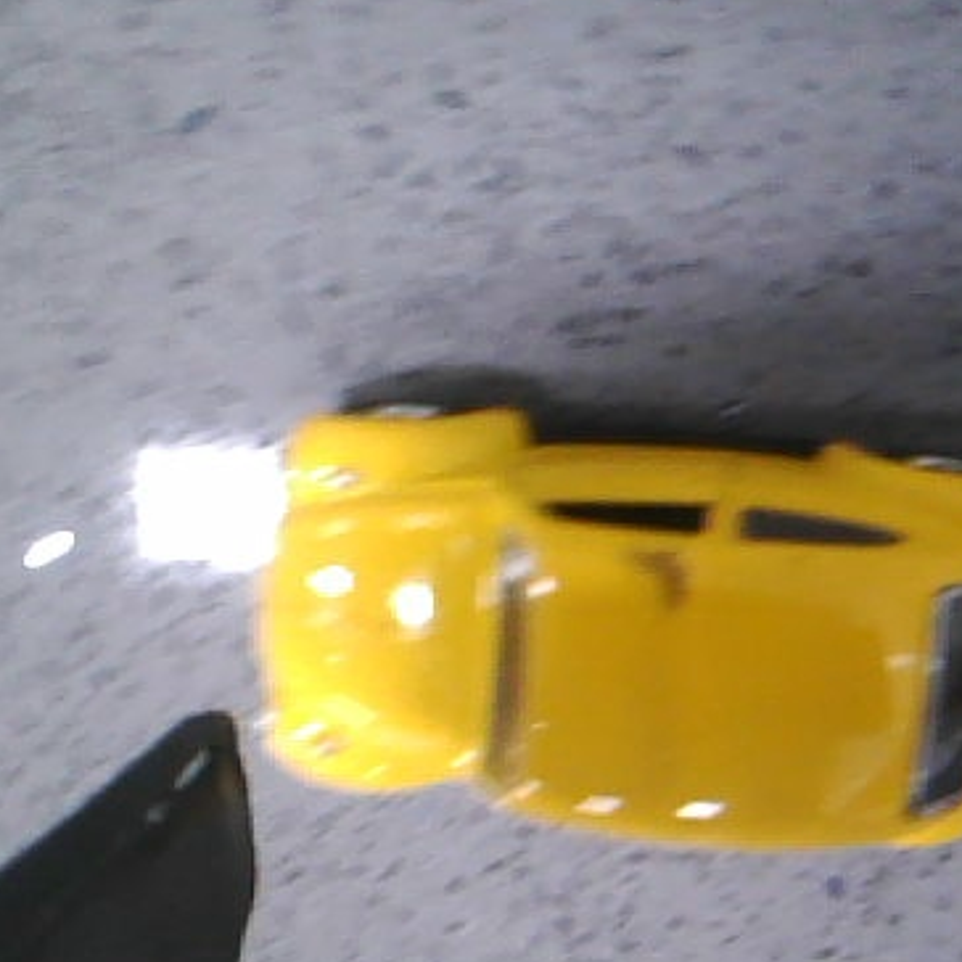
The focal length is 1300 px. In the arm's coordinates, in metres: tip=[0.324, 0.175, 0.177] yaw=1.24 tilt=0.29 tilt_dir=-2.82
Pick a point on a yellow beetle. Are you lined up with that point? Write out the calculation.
Yellow beetle: pixel (656, 643)
Going straight down, the gripper lands at: (677, 704)
Error right in the picture: about -0.002 m
Error up in the picture: about 0.007 m
Picture right, in the arm's axes = (cos(yaw), sin(yaw)) = (cos(1.24), sin(1.24)) = (0.325, 0.946)
Picture up, in the arm's axes = (-sin(yaw), cos(yaw)) = (-0.946, 0.325)
Move = error right * picture right + error up * picture up = -0.002 * (0.325, 0.946) + 0.007 * (-0.946, 0.325) = (-0.007, 0.000) m
Goal = tip + move = (0.324, 0.175) + (-0.007, 0.000) = (0.317, 0.175) m
Length of the move = sqrt((-0.007)^2 + 0.000^2) = 0.007 m
Lined up (within 0.02 m)? 0.007 < 0.02, so yes
